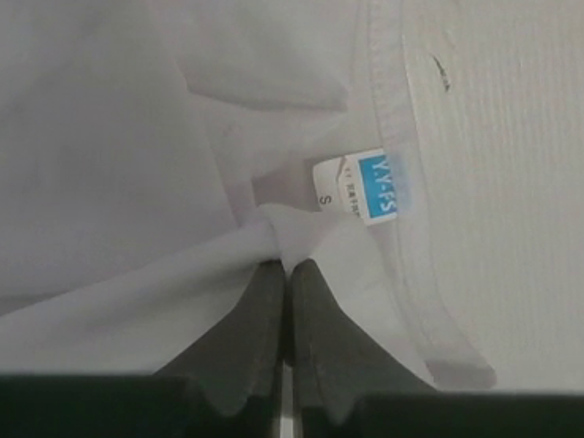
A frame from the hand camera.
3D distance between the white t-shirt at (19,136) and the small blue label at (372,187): 116 millimetres
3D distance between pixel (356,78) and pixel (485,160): 58 millimetres
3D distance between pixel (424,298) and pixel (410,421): 206 millimetres
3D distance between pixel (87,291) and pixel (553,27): 184 millimetres
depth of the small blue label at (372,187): 217 millimetres
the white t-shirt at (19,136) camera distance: 184 millimetres
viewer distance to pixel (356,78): 207 millimetres
